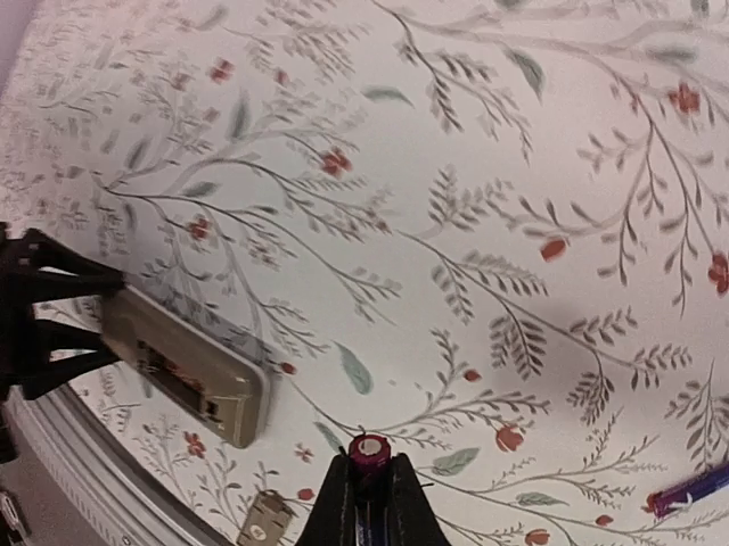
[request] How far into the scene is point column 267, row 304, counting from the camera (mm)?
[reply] 186 millimetres.
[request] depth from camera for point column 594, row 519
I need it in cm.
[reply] 12.8 centimetres.
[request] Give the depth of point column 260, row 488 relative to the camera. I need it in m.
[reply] 0.189 metres.
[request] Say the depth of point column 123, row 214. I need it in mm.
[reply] 232 millimetres.
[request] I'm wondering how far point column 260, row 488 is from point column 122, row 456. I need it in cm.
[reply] 14.9 centimetres.
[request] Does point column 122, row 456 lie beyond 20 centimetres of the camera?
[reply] Yep.
